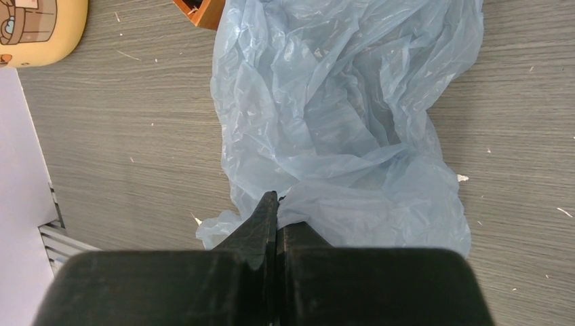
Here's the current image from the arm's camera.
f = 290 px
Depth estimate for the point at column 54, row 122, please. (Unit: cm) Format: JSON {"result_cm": 43.5}
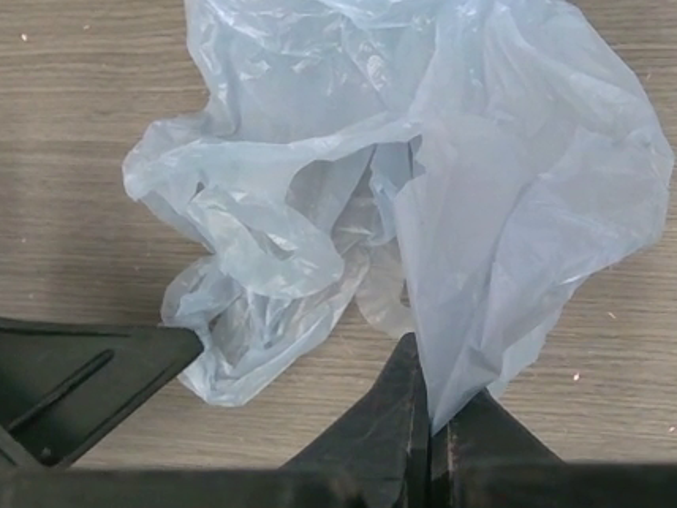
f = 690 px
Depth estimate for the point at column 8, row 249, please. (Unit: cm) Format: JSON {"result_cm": 40.0}
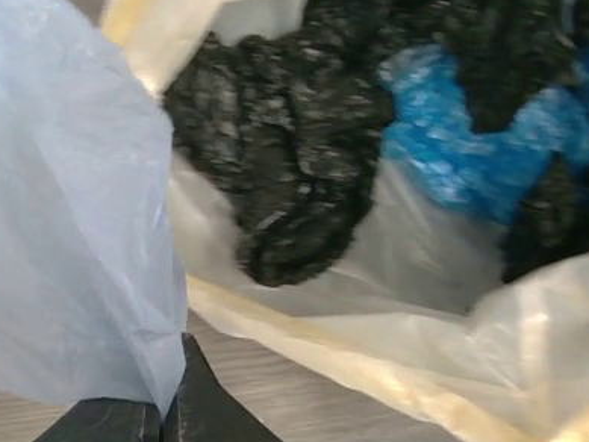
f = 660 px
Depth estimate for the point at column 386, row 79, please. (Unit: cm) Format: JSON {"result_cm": 35.3}
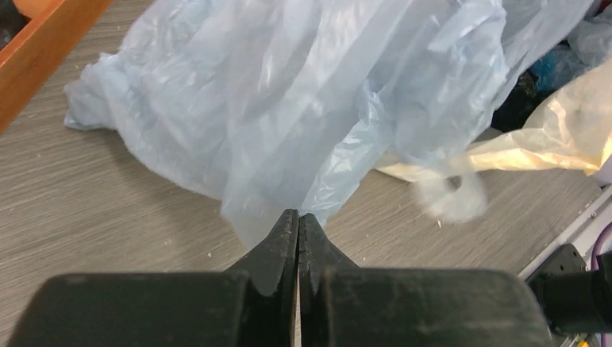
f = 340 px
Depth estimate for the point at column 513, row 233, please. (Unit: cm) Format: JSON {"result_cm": 43.0}
